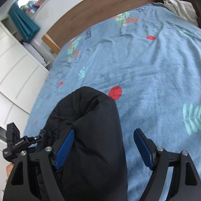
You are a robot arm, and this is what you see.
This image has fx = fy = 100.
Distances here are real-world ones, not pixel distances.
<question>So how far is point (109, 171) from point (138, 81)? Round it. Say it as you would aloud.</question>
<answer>Twenty centimetres.</answer>
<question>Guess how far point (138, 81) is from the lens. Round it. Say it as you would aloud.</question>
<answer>Twenty-one centimetres.</answer>
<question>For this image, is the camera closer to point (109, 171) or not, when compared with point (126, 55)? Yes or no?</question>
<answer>Yes.</answer>
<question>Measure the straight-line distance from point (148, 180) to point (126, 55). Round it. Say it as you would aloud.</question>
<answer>Thirty-six centimetres.</answer>
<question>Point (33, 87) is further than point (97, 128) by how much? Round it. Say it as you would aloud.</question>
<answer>Ninety-two centimetres.</answer>
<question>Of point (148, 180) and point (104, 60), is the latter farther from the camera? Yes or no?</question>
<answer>Yes.</answer>
